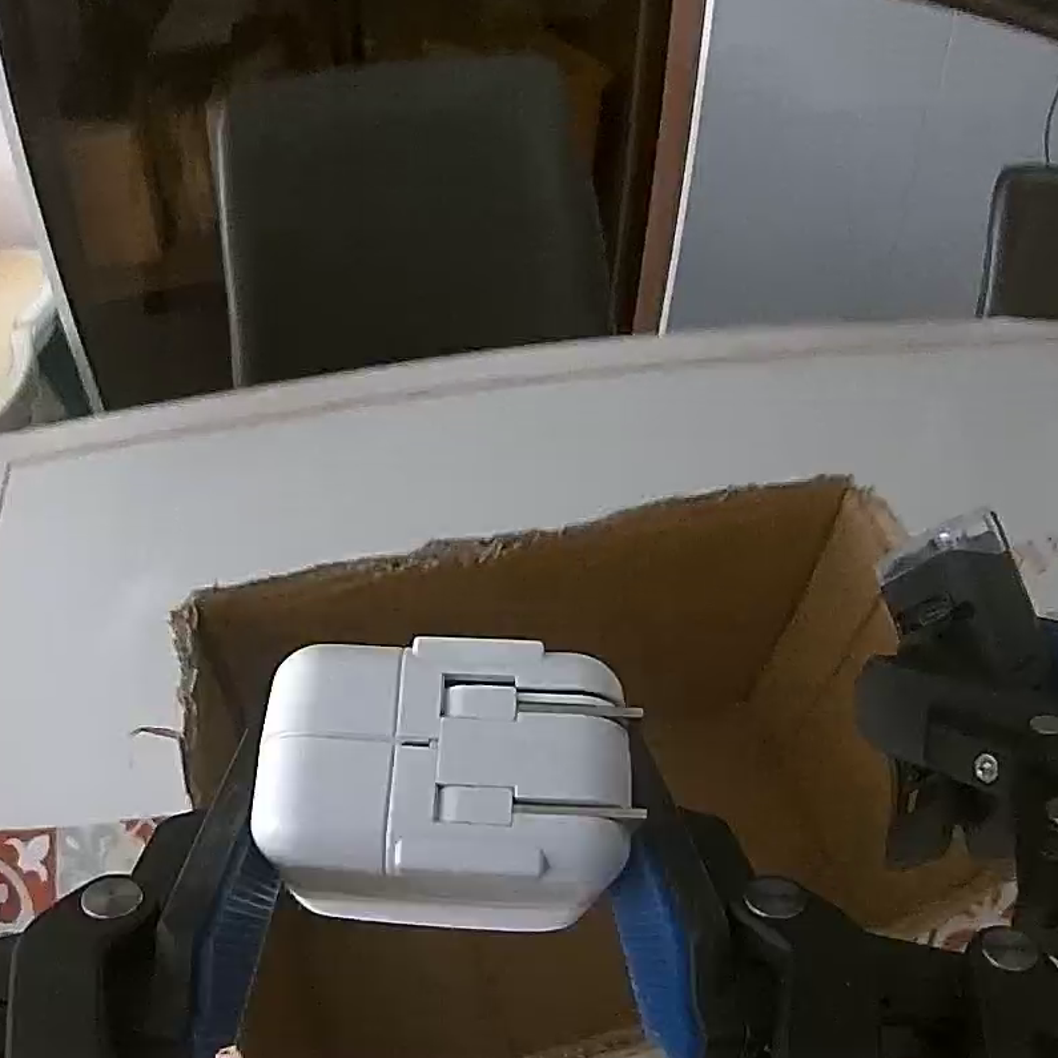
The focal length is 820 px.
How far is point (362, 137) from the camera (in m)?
0.716
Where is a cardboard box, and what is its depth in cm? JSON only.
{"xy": [733, 615], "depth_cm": 29.4}
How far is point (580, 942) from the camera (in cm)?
29.7
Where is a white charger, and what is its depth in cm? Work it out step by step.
Pixel: (453, 783)
Opposite edges: (257, 772), (631, 791)
Span in pixels = √((631 − 257)² + (791 − 772)²) = 374 px
Actual span ≈ 4.2 cm
Depth = focal length × actual span ÷ span in pixels = 820 × 4.2 ÷ 374 = 9.2 cm
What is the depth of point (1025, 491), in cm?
46.9
